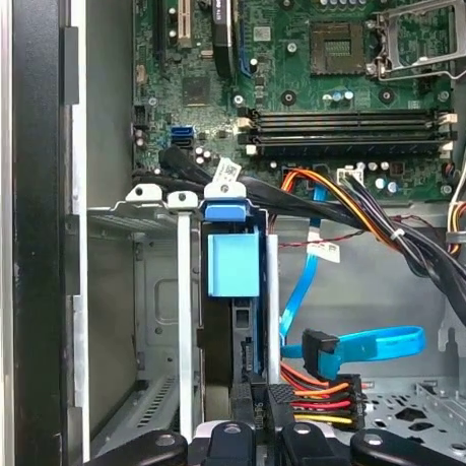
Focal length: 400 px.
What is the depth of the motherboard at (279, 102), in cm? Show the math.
Physical size ≈ 24.1 cm
Edge pixels: (135, 102), (451, 102)
Apparent size = 451 - 135 = 316 px
Depth = focal length * physical size / apparent size = 400 * 24.1 / 316 = 30.5 cm
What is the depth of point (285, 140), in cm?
29.5
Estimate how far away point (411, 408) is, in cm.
28.0
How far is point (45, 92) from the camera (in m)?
0.15
